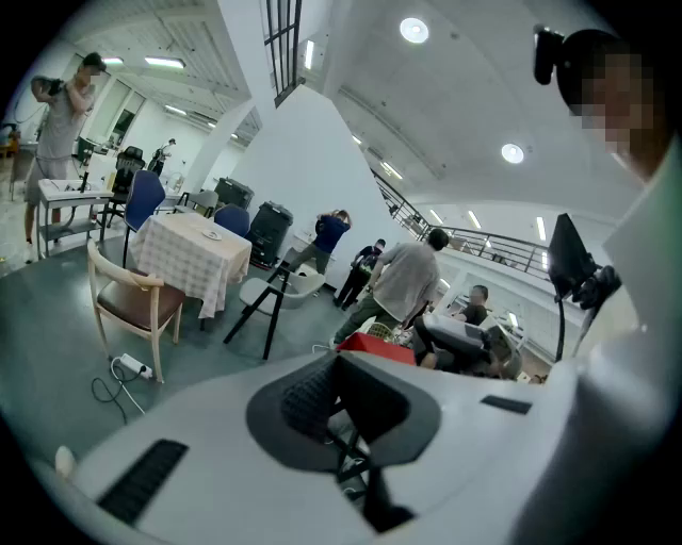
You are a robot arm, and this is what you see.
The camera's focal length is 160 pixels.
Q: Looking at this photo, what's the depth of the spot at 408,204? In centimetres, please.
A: 511.7 centimetres
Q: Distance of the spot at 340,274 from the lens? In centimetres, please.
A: 368.6 centimetres
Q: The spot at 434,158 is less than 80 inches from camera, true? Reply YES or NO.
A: NO
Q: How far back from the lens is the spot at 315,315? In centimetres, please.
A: 229.6 centimetres
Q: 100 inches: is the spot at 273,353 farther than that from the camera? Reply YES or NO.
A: NO
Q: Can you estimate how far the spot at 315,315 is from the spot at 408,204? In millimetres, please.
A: 4984 millimetres
